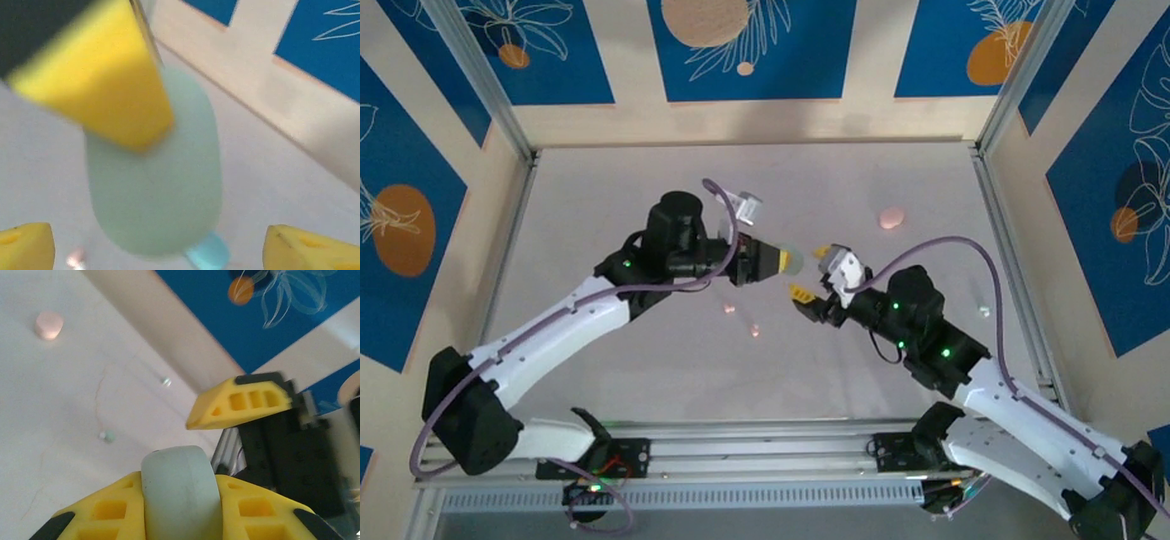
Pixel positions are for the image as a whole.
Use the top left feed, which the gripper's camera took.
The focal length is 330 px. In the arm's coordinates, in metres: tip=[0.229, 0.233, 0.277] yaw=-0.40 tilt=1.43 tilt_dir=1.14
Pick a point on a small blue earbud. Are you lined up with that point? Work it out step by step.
Small blue earbud: at (208, 255)
Going straight down, the gripper lands at: (159, 239)
Gap right in the picture ≈ 0.115 m
Gap up in the picture ≈ 0.164 m (measured in the arm's xy plane; from this camera angle, the point appears below the landing spot)
Picture right, in the arm's axes = (cos(yaw), sin(yaw)) = (cos(-0.40), sin(-0.40)) = (0.921, -0.389)
Picture up, in the arm's axes = (-sin(yaw), cos(yaw)) = (0.389, 0.921)
Move = gap right * picture right + gap up * picture up = 0.115 * (0.921, -0.389) + 0.164 * (0.389, 0.921) = (0.170, 0.106) m
New position = tip + move = (0.229, 0.233) + (0.170, 0.106) = (0.399, 0.339) m
Distance to move = sqrt(0.170^2 + 0.106^2) = 0.200 m
Lined up (within 0.02 m)? 0.200 >= 0.02, so no
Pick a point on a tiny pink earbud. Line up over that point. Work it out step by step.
Tiny pink earbud: at (76, 261)
Going straight down, the gripper lands at: (159, 239)
Gap right in the picture ≈ -0.030 m
Gap up in the picture ≈ 0.146 m (measured in the arm's xy plane; from this camera angle, the point appears below the landing spot)
Picture right, in the arm's axes = (cos(yaw), sin(yaw)) = (cos(-0.40), sin(-0.40)) = (0.921, -0.389)
Picture up, in the arm's axes = (-sin(yaw), cos(yaw)) = (0.389, 0.921)
Move = gap right * picture right + gap up * picture up = -0.030 * (0.921, -0.389) + 0.146 * (0.389, 0.921) = (0.029, 0.146) m
New position = tip + move = (0.229, 0.233) + (0.029, 0.146) = (0.258, 0.379) m
Distance to move = sqrt(0.029^2 + 0.146^2) = 0.149 m
Lined up already (within 0.02 m)? 0.149 >= 0.02, so no
